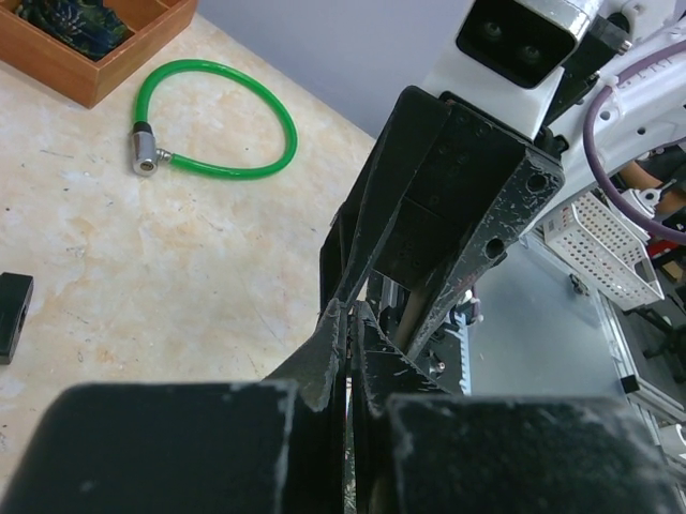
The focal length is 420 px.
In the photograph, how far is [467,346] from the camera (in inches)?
21.34

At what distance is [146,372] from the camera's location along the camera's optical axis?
309 millimetres

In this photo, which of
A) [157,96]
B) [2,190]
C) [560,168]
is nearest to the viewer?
[560,168]

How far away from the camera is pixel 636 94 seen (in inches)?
12.37

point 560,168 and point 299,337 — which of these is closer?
point 560,168

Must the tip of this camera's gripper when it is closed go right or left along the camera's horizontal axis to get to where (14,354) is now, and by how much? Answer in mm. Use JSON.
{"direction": "left", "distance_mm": 218}

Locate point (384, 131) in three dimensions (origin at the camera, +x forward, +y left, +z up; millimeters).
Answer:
(187, -16, 57)

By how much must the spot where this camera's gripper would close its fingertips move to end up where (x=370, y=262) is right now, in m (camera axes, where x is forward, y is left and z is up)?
(0.035, -0.009, 0.017)

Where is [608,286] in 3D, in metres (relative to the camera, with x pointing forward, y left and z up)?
(0.903, -0.565, -0.063)

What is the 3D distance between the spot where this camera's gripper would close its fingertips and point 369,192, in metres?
0.059

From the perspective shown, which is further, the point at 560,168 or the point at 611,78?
the point at 611,78

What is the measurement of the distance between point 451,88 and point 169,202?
30.8 centimetres

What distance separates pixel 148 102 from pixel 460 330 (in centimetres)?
45.8

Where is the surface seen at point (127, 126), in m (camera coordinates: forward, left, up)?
(0.423, 0.226, 0.133)

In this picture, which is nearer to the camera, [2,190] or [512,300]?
[2,190]

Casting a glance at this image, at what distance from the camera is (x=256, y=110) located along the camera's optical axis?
56.5cm

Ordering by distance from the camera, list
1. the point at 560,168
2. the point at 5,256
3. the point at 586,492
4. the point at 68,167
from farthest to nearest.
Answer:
the point at 68,167
the point at 5,256
the point at 560,168
the point at 586,492

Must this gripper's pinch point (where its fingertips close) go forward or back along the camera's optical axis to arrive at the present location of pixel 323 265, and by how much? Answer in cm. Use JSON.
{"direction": "forward", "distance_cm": 7.6}

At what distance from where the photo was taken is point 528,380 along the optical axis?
22.80 inches

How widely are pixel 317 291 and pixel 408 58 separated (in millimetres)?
439

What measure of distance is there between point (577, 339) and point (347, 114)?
56.9cm

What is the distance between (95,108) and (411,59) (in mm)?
469

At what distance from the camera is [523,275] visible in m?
0.748

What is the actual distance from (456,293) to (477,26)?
0.366ft

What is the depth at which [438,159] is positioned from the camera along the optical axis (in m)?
0.194

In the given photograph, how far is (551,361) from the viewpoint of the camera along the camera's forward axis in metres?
0.642

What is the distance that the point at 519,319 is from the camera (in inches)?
25.82
